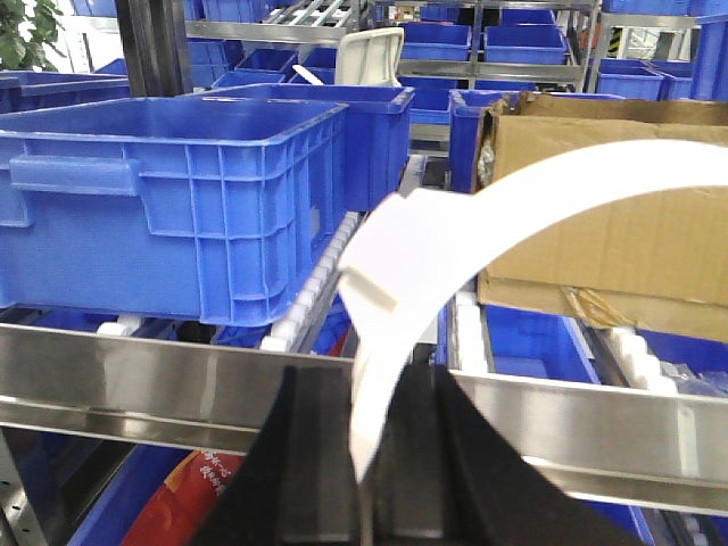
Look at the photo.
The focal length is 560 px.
From the lens, the cardboard box seen at column 614, row 216 is about 52.4 cm away.
By my estimate, the point at column 25, row 345 is 44.8 cm from the camera.
Given the point at column 259, row 231 and the point at column 346, row 441, the farther one from the lens is the point at column 259, row 231.
The camera's distance to the point at column 46, row 130 comes out to 61.1 cm.
The Euclidean distance from the point at column 25, row 345 to the cardboard box seen at column 614, row 216 measures 51.8 cm.
The straight-line distance between the point at column 259, row 231 and the point at column 346, row 441 is 39.2 cm.
